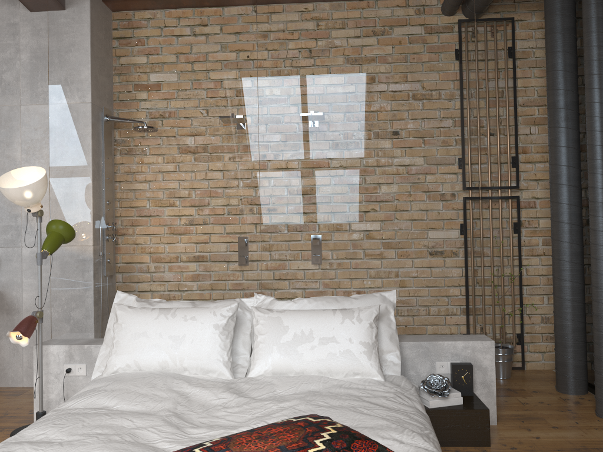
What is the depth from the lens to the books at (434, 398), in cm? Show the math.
Opposite edges: (419, 394), (461, 394)
True size across the line of sight ≈ 23.4 cm
Size in pixels = 461 - 419 = 42 px
Focal length ≈ 520 px
Distance from the camera = focal length · true size / size in pixels = 520 · 23.4 / 42 = 289.7 cm
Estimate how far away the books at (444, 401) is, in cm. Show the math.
Opposite edges: (420, 398), (463, 403)
True size across the line of sight ≈ 24.1 cm
Size in pixels = √((463 - 420)² + (403 - 398)²) = 43 px
Distance from the camera = focal length · true size / size in pixels = 520 · 24.1 / 43 = 291.4 cm
